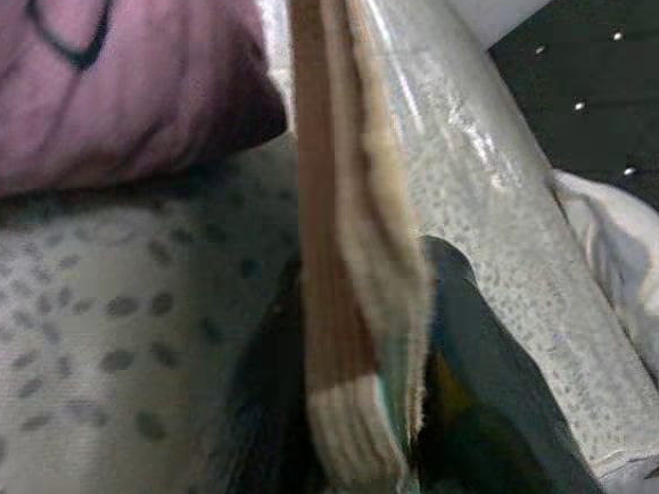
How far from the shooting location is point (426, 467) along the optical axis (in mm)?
63

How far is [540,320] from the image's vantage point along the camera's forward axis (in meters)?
0.301

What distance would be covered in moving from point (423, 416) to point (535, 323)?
0.257 meters

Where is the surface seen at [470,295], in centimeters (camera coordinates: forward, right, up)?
(7.1, 2.2, -0.7)

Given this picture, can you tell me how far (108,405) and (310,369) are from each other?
0.173ft

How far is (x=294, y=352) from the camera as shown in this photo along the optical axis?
6.2 cm

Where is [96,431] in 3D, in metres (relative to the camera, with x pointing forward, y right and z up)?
(0.089, -0.044, -0.035)

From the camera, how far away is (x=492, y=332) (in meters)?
0.064

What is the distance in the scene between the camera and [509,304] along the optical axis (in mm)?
272

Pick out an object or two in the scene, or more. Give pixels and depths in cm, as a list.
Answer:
- mattress (97, 345): 9.4 cm

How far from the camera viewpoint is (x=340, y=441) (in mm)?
58

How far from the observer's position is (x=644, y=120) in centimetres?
87.1

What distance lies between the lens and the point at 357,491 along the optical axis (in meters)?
0.061
